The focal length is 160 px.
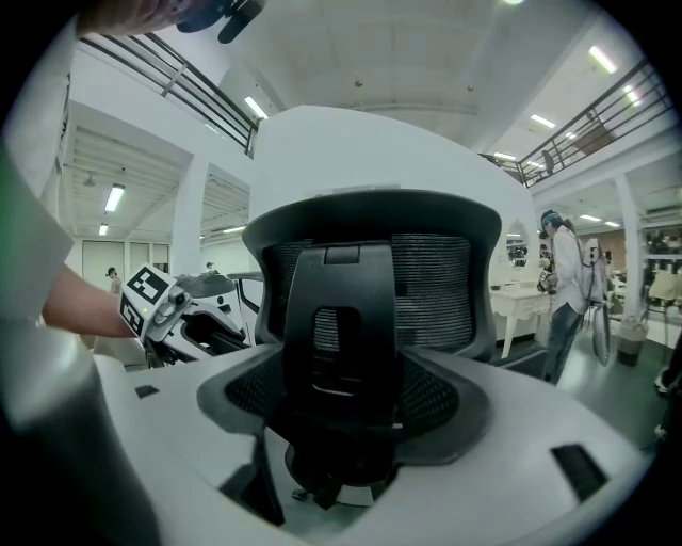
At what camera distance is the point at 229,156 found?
1.63m

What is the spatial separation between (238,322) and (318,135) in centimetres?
228.3

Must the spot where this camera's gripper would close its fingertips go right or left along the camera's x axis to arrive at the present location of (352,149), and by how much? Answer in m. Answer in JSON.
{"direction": "right", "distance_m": 0.125}

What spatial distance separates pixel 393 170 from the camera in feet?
4.98

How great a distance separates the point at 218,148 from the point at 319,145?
4.222ft

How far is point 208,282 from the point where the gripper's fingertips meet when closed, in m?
1.10

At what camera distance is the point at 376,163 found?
1.55 meters

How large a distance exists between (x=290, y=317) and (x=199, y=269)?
1925 millimetres

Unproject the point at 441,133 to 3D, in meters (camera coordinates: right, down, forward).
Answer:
(3.348, -4.535, 3.918)

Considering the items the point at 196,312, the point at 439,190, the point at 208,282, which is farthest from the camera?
the point at 439,190

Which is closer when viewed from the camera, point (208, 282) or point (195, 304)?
point (195, 304)

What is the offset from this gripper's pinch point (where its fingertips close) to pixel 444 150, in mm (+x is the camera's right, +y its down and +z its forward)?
(1251, -1479, 1379)

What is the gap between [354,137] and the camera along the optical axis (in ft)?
5.31

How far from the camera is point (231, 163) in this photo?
1.69m

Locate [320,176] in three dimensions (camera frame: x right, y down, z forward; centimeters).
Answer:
(-25.3, -106.9, 170.4)

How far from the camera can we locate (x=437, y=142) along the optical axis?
1.50 metres

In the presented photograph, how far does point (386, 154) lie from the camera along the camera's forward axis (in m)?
1.54

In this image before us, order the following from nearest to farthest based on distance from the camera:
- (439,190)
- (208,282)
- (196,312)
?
1. (196,312)
2. (208,282)
3. (439,190)

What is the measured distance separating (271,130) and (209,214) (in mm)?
2816

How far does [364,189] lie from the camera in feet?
5.12

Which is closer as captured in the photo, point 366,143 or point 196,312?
point 196,312

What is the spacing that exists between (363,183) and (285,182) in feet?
3.37

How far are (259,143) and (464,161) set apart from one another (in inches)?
116.62

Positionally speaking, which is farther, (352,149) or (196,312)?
(352,149)

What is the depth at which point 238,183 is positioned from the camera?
6.427ft

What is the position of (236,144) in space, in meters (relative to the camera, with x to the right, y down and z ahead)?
(-1.651, -1.936, 1.855)
